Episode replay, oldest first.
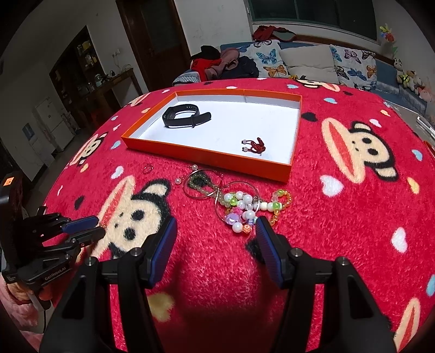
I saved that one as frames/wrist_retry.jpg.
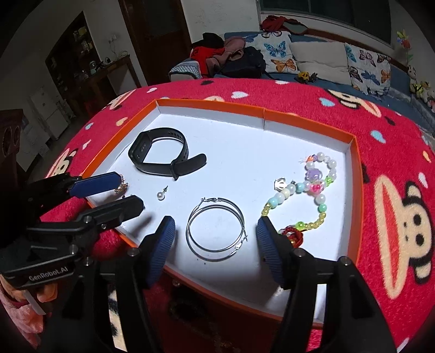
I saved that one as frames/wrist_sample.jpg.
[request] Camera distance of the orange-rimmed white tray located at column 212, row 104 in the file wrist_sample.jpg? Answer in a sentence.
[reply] The orange-rimmed white tray located at column 212, row 104 in the file wrist_sample.jpg sits 0.214 meters from the camera.
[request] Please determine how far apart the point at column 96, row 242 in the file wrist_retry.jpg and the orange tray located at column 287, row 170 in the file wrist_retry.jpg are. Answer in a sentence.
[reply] The segment joining the point at column 96, row 242 in the file wrist_retry.jpg and the orange tray located at column 287, row 170 in the file wrist_retry.jpg has a length of 0.258 meters.
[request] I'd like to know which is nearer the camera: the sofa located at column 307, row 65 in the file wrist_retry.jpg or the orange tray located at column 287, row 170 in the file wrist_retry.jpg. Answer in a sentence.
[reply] Of the sofa located at column 307, row 65 in the file wrist_retry.jpg and the orange tray located at column 287, row 170 in the file wrist_retry.jpg, the camera is closer to the orange tray.
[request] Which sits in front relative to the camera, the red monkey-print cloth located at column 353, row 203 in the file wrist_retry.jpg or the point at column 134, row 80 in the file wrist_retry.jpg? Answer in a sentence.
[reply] From the camera's viewpoint, the closer of the red monkey-print cloth located at column 353, row 203 in the file wrist_retry.jpg and the point at column 134, row 80 in the file wrist_retry.jpg is the red monkey-print cloth located at column 353, row 203 in the file wrist_retry.jpg.
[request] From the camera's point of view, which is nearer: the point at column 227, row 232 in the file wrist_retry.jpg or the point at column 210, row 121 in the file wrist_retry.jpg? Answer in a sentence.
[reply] Of the point at column 227, row 232 in the file wrist_retry.jpg and the point at column 210, row 121 in the file wrist_retry.jpg, the one in front from the camera's view is the point at column 227, row 232 in the file wrist_retry.jpg.
